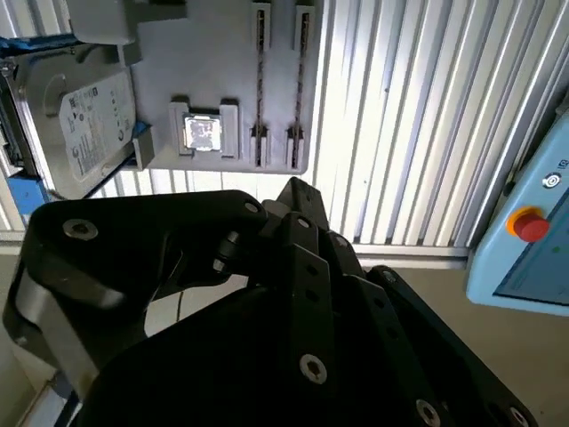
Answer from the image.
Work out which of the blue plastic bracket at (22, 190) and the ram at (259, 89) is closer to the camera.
blue plastic bracket
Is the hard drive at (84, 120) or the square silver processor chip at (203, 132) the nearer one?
hard drive
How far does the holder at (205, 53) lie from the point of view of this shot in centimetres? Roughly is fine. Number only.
31
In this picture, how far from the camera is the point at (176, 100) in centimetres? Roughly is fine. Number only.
33
